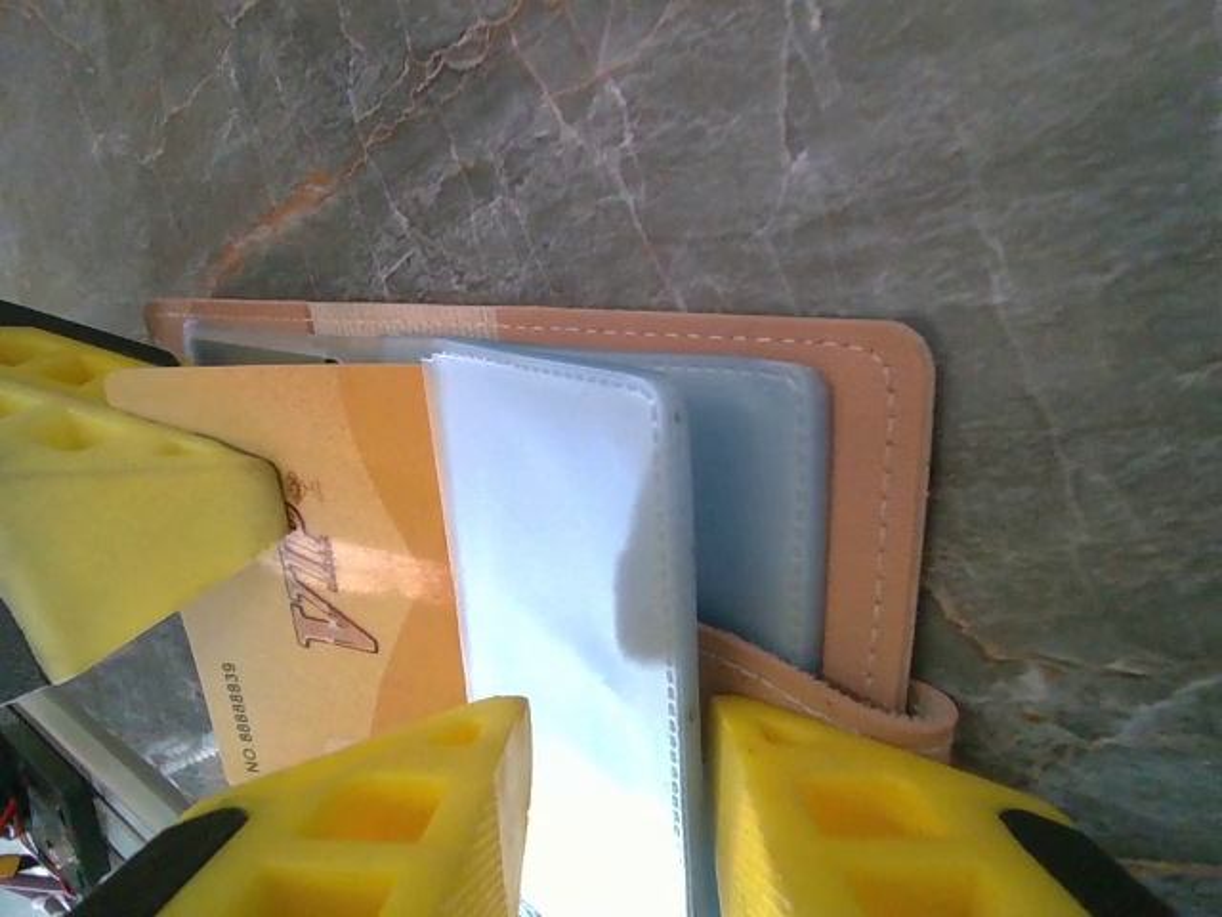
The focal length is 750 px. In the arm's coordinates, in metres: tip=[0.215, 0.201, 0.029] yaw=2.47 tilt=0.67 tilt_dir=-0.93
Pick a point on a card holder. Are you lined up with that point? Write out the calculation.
Card holder: pixel (562, 453)
Going straight down, the gripper lands at: (621, 733)
Offset right in the image ≈ -0.009 m
Offset up in the image ≈ 0.035 m
Image right, in the arm's axes = (cos(yaw), sin(yaw)) = (cos(2.47), sin(2.47)) = (-0.783, 0.622)
Image up, in the arm's axes = (-sin(yaw), cos(yaw)) = (-0.622, -0.783)
Move = offset right × image right + offset up × image up = -0.009 × (-0.783, 0.622) + 0.035 × (-0.622, -0.783) = (-0.015, -0.033) m
New position = tip + move = (0.215, 0.201) + (-0.015, -0.033) = (0.200, 0.168) m
Distance to move = √((-0.015)² + (-0.033)²) = 0.036 m
Lined up (within 0.02 m)? 0.036 ≥ 0.02, so no
